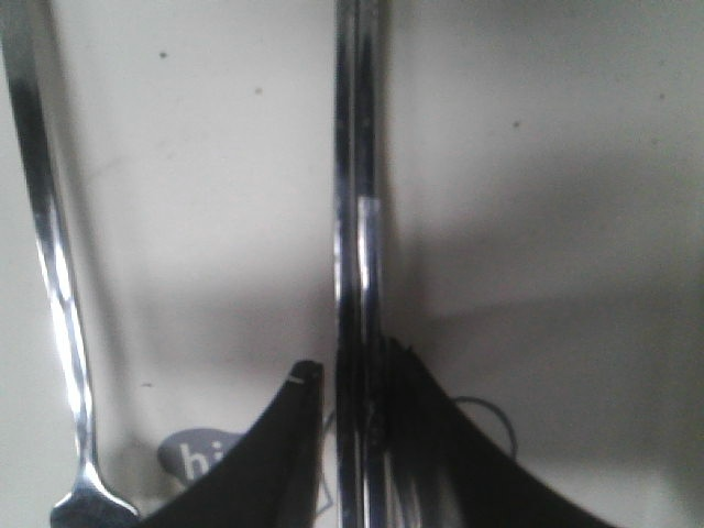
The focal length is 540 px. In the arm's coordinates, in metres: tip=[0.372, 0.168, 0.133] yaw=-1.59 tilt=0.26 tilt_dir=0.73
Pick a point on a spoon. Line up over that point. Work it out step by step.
Spoon: at (91, 506)
Spot straight below the gripper: (369, 381)
Error right in the image ≈ -0.065 m
Error up in the image ≈ -0.029 m
Image right, in the arm's axes = (cos(yaw), sin(yaw)) = (cos(-1.59), sin(-1.59)) = (-0.019, -1.000)
Image up, in the arm's axes = (-sin(yaw), cos(yaw)) = (1.000, -0.019)
Move = error right × image right + error up × image up = -0.065 × (-0.019, -1.000) + (-0.029) × (1.000, -0.019) = (-0.028, 0.066) m
Goal = tip + move = (0.372, 0.168) + (-0.028, 0.066) = (0.344, 0.234) m
Length of the move = √((-0.028)² + 0.066²) = 0.072 m
Lined up already (within 0.02 m)? 0.072 ≥ 0.02, so no
